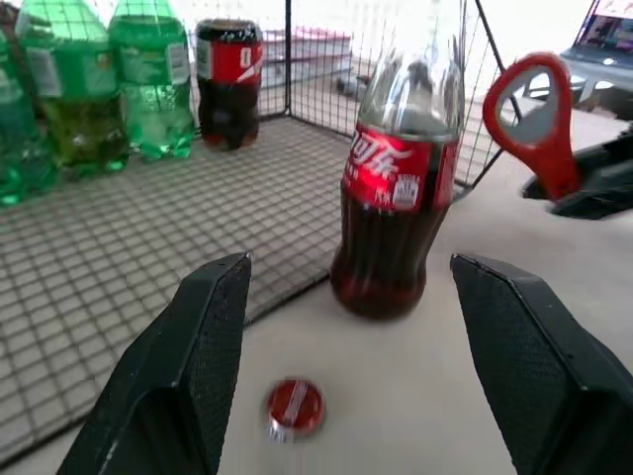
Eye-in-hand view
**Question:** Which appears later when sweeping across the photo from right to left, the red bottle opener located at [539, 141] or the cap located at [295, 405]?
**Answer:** the cap

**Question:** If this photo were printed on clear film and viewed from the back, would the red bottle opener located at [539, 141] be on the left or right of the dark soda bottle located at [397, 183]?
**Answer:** left

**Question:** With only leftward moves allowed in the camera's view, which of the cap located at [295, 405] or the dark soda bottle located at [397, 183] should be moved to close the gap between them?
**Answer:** the dark soda bottle

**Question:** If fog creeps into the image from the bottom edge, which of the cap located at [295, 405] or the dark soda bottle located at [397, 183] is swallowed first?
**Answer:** the cap

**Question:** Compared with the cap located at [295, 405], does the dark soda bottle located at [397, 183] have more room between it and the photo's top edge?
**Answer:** no

